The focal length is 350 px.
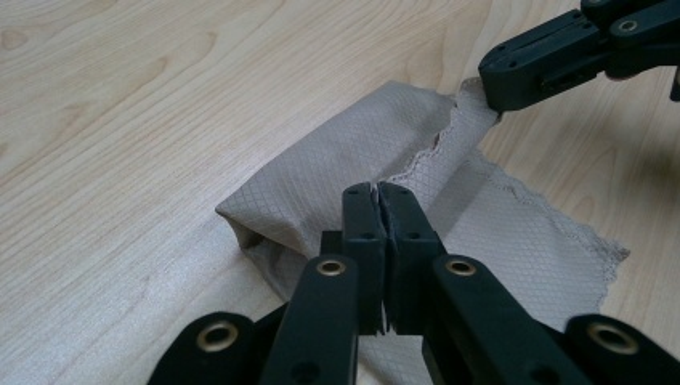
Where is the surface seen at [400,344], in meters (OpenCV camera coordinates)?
(0.021, 0.054, 0.124)

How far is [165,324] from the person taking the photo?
0.13 meters

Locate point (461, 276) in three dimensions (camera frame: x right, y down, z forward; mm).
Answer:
(23, 16, 66)

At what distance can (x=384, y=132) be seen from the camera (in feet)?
0.48

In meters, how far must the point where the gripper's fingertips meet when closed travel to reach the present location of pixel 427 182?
0.02

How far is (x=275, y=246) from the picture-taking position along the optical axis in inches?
5.85

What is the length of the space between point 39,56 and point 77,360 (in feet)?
0.50

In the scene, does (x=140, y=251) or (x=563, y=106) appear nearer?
(x=140, y=251)

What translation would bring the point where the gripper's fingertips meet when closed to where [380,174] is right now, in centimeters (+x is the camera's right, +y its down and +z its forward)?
(0.6, -1.5, 1.7)

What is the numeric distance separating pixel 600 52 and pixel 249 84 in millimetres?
160

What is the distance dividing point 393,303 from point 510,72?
0.10 meters

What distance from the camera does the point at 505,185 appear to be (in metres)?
0.19

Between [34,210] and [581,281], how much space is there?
244 millimetres

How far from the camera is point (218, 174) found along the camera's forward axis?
162mm

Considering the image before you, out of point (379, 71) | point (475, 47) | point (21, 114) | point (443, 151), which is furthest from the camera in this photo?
point (475, 47)

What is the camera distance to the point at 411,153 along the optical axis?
140mm

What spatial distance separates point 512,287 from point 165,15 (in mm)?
242

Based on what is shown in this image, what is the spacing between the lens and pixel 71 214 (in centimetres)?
14.2

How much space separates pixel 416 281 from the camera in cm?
7.6

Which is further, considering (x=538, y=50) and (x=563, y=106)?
(x=563, y=106)

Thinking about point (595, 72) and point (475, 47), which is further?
point (475, 47)

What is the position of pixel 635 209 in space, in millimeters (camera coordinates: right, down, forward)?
(167, 9, 195)

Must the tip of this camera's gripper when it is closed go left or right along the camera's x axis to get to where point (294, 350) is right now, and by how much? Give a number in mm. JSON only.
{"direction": "left", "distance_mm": 16}

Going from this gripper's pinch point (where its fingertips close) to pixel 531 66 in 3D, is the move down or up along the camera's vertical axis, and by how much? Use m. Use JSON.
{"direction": "up", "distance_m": 0.055}

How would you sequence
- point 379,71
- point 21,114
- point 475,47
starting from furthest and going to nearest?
point 475,47, point 379,71, point 21,114

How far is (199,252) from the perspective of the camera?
0.14 m

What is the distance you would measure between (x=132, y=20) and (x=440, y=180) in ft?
0.65
